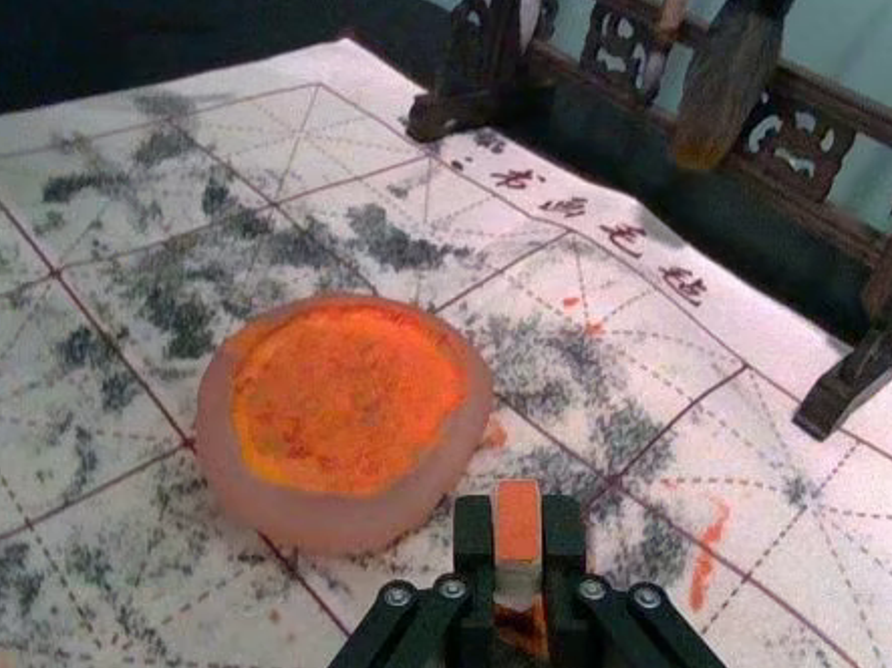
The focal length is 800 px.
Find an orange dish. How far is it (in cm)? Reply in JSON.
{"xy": [343, 411], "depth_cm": 25.9}
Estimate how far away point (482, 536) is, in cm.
15.4
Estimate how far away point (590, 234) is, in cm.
37.9
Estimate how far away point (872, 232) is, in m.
0.315
